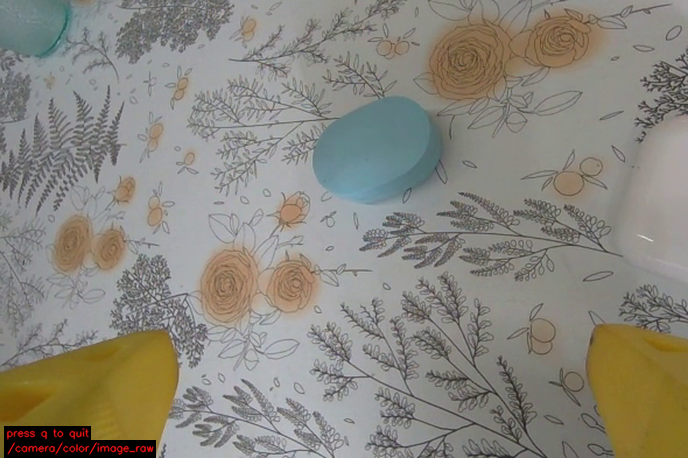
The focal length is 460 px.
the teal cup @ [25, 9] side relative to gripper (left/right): left
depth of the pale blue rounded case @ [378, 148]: 7.9 inches
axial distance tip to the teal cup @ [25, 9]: 12.5 inches
